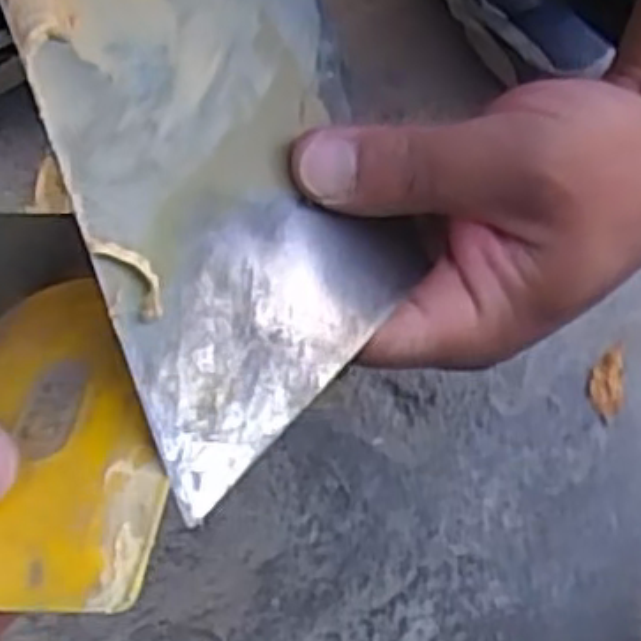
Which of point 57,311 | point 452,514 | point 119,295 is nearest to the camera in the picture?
point 119,295

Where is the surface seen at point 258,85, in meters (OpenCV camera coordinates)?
(-0.017, -0.063, 0.288)

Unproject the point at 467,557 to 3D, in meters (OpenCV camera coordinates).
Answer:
(0.084, 0.136, 0.633)

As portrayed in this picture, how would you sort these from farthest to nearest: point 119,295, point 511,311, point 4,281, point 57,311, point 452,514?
point 452,514 → point 4,281 → point 511,311 → point 57,311 → point 119,295

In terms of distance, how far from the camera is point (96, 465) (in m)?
0.23

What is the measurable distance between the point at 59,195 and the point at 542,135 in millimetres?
462

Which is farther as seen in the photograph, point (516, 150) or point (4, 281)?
point (4, 281)

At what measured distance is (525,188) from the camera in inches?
11.03

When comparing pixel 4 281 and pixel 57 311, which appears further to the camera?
pixel 4 281

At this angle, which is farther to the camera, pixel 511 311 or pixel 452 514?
pixel 452 514

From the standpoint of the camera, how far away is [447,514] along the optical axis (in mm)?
640

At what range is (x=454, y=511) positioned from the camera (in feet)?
2.10

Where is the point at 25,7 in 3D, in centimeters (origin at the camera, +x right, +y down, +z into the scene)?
(-6.9, -7.3, 24.8)

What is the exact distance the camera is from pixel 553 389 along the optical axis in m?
0.66

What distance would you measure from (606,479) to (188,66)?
45.6 cm

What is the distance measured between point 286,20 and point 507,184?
0.08m

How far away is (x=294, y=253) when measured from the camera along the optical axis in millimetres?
275

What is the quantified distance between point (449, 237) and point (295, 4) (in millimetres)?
82

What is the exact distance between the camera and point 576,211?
0.28 metres

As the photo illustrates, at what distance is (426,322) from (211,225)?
6.7cm

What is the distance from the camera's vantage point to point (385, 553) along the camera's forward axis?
0.64 meters

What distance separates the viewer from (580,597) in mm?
632

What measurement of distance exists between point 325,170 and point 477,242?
1.86 inches
